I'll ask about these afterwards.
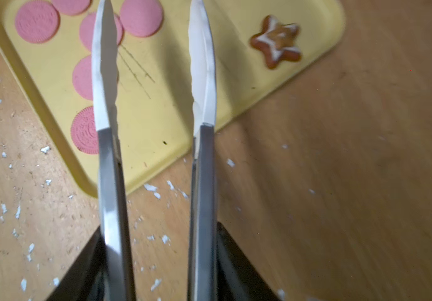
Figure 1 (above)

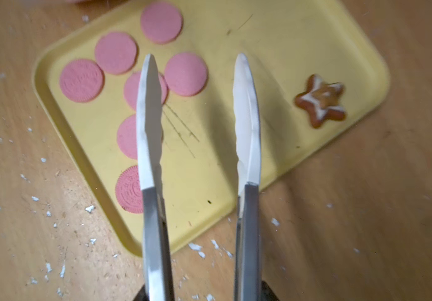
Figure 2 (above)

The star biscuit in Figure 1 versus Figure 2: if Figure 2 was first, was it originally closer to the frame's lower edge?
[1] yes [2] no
[1] yes
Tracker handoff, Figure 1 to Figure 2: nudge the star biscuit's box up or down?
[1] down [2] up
[1] down
